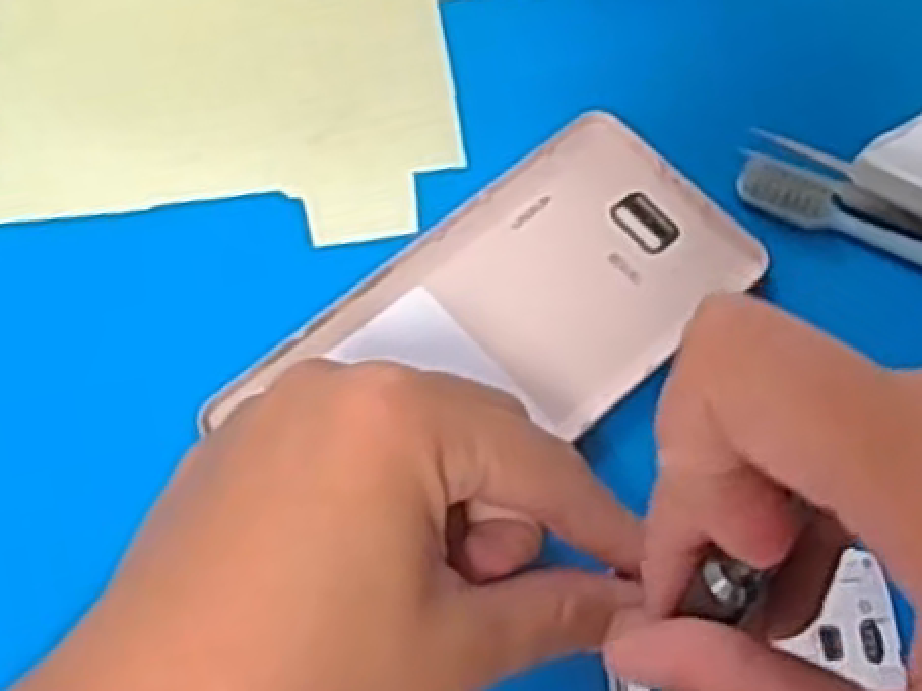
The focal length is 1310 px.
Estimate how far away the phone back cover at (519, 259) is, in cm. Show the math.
Edges: (201, 432), (613, 116)
True size ≈ 14.0 cm
Size in pixels = √((613 − 201)² + (432 − 116)²) = 519 px
Distance = focal length × true size / size in pixels = 1310 × 14.0 / 519 = 35.3 cm
